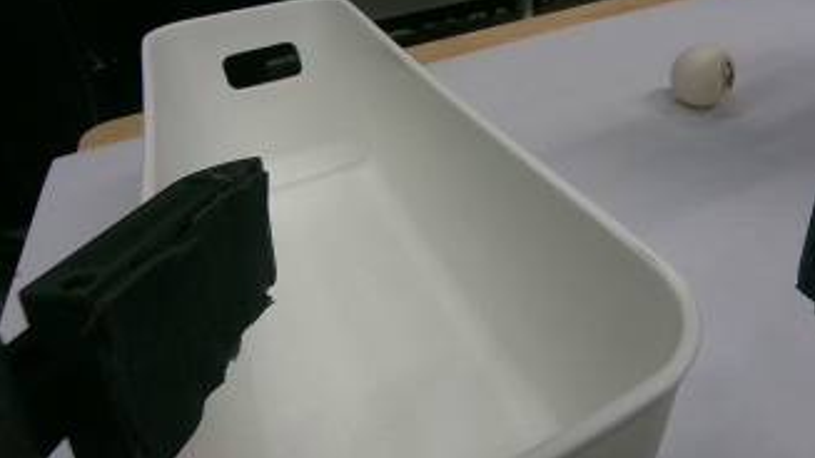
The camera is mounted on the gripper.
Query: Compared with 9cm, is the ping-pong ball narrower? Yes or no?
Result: Yes.
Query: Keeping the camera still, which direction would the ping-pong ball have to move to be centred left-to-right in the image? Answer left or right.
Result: Left.
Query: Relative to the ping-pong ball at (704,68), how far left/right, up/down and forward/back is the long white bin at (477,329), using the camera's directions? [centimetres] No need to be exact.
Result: 14cm left / 12cm down / 13cm back.
